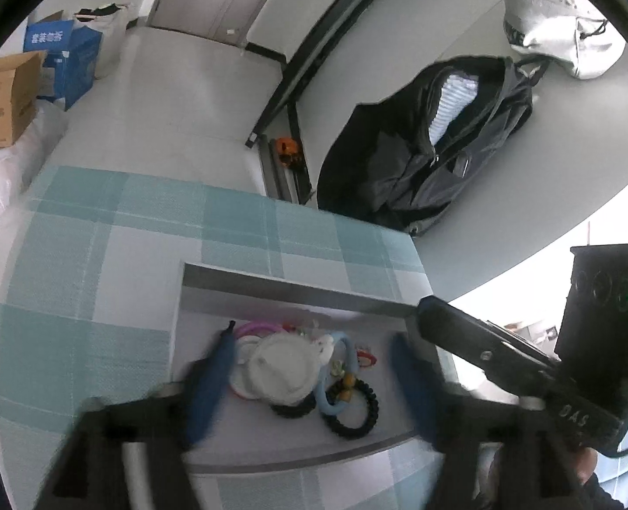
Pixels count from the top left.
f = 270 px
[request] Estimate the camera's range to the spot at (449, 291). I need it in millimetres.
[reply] 426 millimetres.
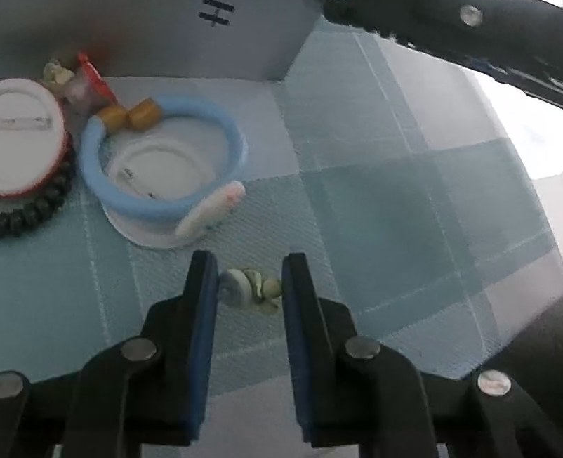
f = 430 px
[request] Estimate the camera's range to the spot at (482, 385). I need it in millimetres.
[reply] 72 millimetres.
